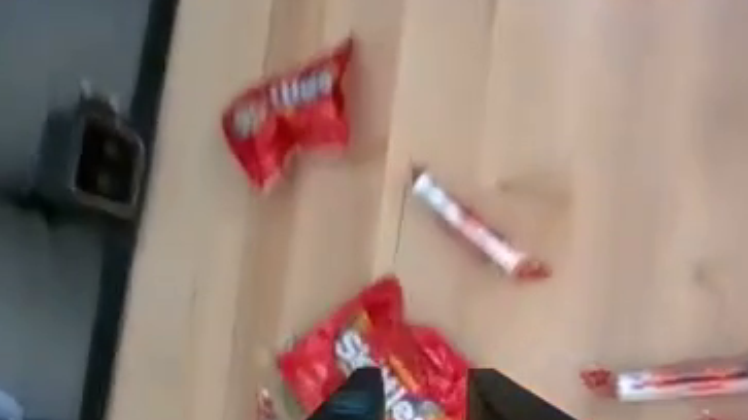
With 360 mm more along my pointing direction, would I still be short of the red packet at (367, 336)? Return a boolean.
false

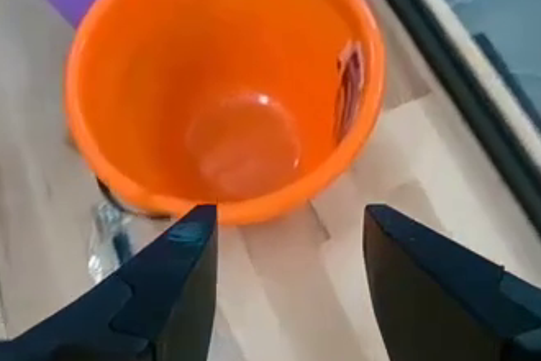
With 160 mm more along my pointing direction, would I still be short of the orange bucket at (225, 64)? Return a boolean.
true

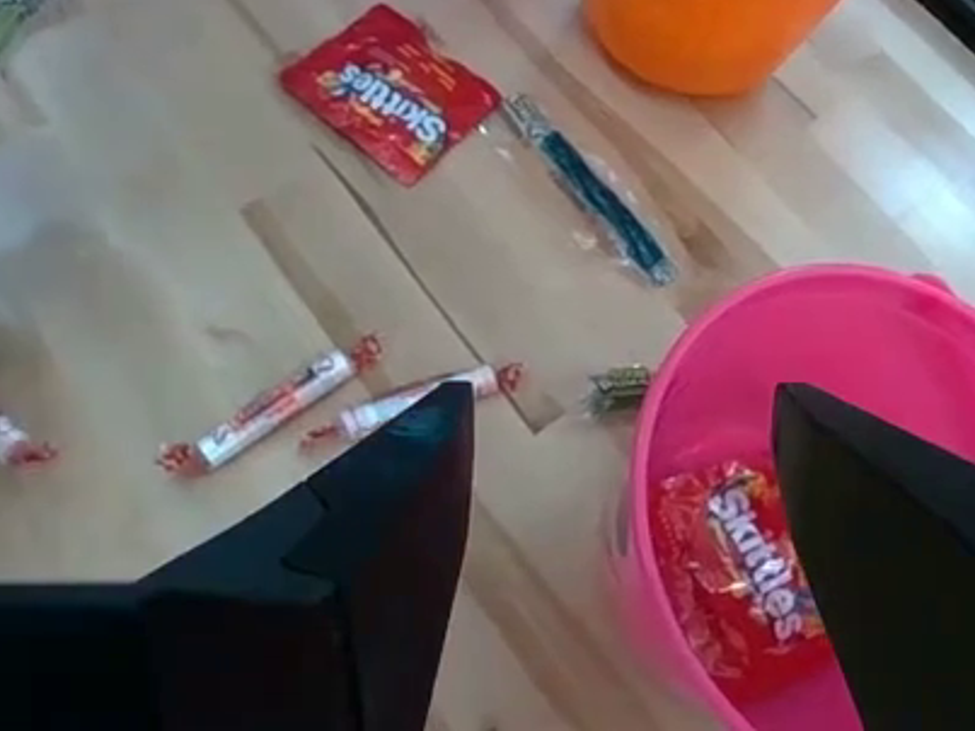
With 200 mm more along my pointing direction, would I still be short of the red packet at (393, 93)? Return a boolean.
true

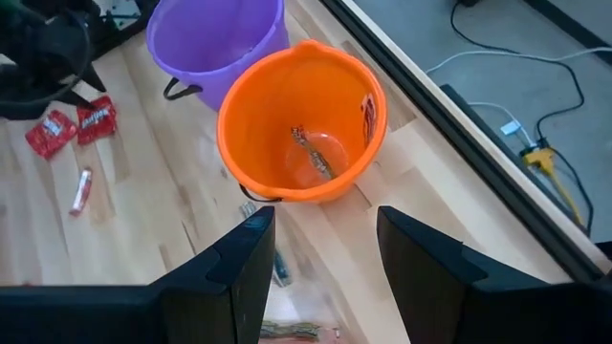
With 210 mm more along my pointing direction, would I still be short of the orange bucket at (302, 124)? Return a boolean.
true

